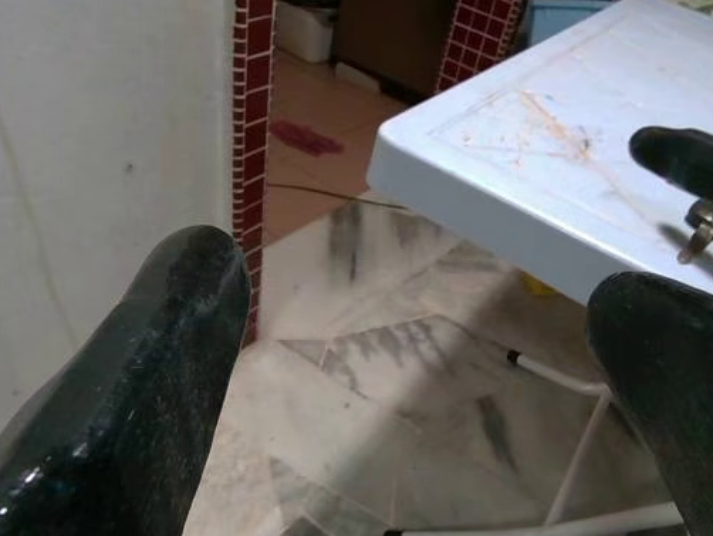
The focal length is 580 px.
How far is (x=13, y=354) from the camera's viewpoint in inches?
29.03

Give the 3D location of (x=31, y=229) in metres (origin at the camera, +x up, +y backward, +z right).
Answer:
(0.044, -0.669, -0.367)

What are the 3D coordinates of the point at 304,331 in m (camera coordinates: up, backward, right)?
(-0.125, -1.160, -0.103)

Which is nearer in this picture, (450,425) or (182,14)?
(182,14)

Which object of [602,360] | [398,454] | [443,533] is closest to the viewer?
[602,360]

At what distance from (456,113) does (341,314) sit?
0.825 m

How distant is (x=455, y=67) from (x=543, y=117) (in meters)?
1.145

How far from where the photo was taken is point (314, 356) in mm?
1119

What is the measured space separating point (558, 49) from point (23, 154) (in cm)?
57.2

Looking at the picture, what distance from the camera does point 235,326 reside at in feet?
0.311

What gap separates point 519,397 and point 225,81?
78.6cm

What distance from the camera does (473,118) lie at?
0.417 metres

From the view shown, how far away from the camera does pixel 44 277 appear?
28.11 inches

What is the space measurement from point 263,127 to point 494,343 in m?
0.679

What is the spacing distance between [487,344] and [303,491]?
19.72 inches

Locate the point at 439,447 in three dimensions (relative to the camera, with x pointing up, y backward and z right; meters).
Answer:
(-0.312, -1.014, 0.145)

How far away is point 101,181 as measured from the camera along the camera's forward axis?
706mm

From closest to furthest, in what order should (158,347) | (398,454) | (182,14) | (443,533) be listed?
(158,347)
(182,14)
(443,533)
(398,454)

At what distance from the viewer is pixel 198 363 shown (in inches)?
3.03

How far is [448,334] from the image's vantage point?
122.0 centimetres

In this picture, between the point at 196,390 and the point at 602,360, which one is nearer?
the point at 196,390

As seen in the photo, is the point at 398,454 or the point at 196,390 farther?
the point at 398,454

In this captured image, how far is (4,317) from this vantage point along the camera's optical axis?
0.701 metres
